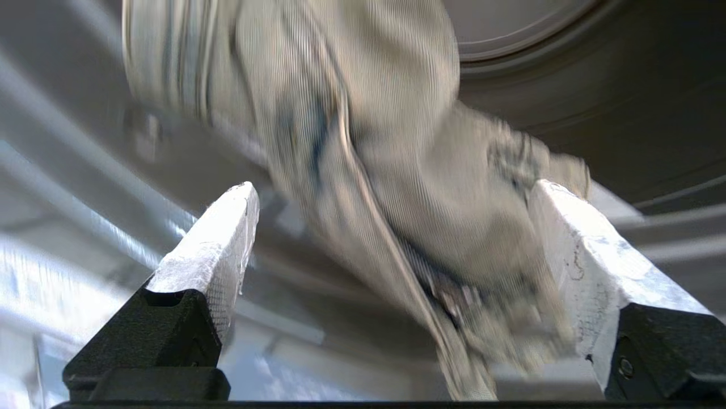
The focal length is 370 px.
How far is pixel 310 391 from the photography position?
0.231m

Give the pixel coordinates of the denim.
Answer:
(397, 114)
